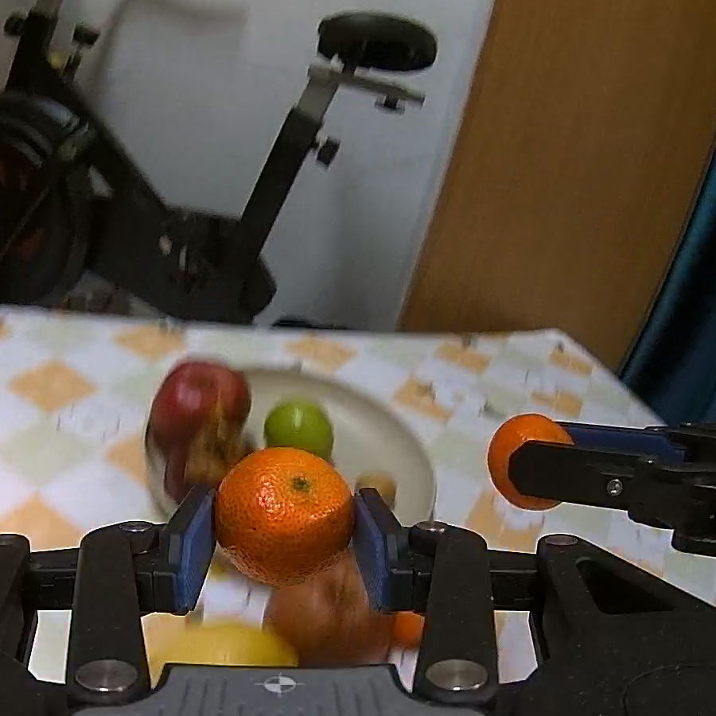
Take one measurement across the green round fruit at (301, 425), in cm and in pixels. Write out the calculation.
Actual size ≈ 4.1 cm
Edge pixels: (265, 417), (332, 433)
Apparent size = √((332 - 265)² + (433 - 417)²) = 69 px
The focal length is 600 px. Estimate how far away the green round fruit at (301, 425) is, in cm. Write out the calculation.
Distance = focal length × actual size / apparent size = 600 × 4.1 / 69 = 35.7 cm
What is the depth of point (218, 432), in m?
0.302
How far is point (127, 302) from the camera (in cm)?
126.5
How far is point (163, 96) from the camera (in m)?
1.170
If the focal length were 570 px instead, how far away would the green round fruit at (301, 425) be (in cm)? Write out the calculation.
Distance = focal length × actual size / apparent size = 570 × 4.1 / 69 = 33.9 cm
